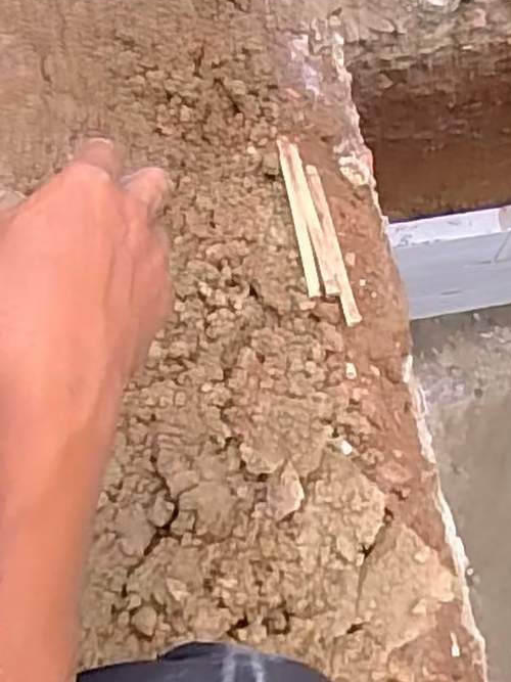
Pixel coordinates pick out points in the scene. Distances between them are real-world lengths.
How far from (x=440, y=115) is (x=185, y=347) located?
100.3cm

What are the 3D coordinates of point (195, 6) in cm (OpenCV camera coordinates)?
(-8.8, -48.8, 106.0)

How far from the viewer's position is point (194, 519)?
28.35 inches

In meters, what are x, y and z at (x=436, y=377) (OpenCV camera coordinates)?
(0.567, 0.107, 2.395)

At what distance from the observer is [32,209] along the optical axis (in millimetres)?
336

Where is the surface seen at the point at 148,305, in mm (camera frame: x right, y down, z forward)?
(-48, -18, 353)

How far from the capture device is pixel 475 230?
1.979m

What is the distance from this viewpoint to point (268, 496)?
782mm

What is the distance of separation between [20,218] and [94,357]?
0.073 metres

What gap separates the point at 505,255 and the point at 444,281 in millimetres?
191

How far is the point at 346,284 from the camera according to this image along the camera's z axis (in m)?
0.933

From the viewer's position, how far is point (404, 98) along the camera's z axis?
4.816 ft

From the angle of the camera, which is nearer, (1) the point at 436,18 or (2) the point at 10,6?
(2) the point at 10,6

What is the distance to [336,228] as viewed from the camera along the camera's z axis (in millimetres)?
969

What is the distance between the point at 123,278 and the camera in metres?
0.339

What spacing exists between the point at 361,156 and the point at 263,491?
1.876 ft

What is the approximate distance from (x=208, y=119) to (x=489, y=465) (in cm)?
169.6

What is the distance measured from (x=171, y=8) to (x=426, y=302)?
1504mm

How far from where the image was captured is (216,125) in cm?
98.5
